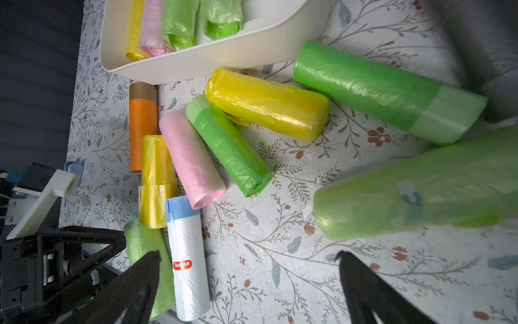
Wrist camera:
- Stretching a string straight from the camera to each, which of the light green roll at (251, 172) or the pale-green plastic trash-bag roll at (454, 186) needs less string?
A) the pale-green plastic trash-bag roll
B) the light green roll
- A)
- If the gripper pushed the pale-green plastic trash-bag roll at (454, 186) sideways away from itself, which way would the pale-green plastic trash-bag roll at (454, 186) slide, right or left, from the camera's view?
A) left
B) right
- B)
- Which direction, right or left, would the pale-green plastic trash-bag roll at (454, 186) travel in this view if relocated to the gripper's other side?
A) left
B) right
- A)
- With one ping from a sonar on the camera, would it pick up the echo off the pale-green plastic trash-bag roll at (454, 186) after the one off the light green roll at (251, 172)?
A) yes
B) no
- B)
